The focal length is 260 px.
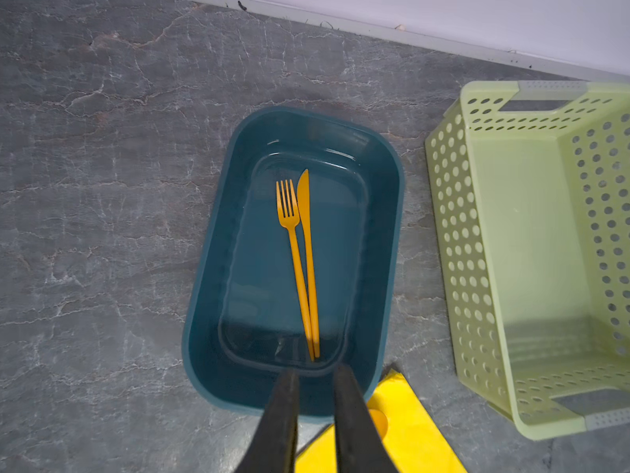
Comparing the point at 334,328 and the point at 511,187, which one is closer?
the point at 334,328

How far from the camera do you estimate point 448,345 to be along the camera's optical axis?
0.305 m

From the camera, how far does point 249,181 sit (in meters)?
0.289

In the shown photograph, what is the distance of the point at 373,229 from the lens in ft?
0.930

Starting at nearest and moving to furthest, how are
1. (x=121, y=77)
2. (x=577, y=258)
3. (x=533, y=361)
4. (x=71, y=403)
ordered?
(x=71, y=403)
(x=121, y=77)
(x=533, y=361)
(x=577, y=258)

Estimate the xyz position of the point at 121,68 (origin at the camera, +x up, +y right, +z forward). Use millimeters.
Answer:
(177, -219, 294)

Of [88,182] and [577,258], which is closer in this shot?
[88,182]

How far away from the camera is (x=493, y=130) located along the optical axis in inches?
12.87

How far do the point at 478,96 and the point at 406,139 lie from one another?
0.085 m

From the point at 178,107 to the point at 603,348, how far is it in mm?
564

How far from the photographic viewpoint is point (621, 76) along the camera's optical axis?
0.416m

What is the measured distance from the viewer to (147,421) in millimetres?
255

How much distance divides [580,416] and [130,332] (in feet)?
1.345

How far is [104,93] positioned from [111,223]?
138 millimetres

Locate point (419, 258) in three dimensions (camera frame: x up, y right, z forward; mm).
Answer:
(-24, 121, 312)

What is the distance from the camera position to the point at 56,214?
266 mm

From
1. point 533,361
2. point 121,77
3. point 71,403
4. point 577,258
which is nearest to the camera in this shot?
point 71,403

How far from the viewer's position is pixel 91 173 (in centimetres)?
27.6

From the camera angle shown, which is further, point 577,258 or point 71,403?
point 577,258

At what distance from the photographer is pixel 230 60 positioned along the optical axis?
0.313m

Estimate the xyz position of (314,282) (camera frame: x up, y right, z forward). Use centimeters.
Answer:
(-4.6, -0.1, 28.6)

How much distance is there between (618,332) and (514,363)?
0.122 meters

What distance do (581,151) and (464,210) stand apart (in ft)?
0.689
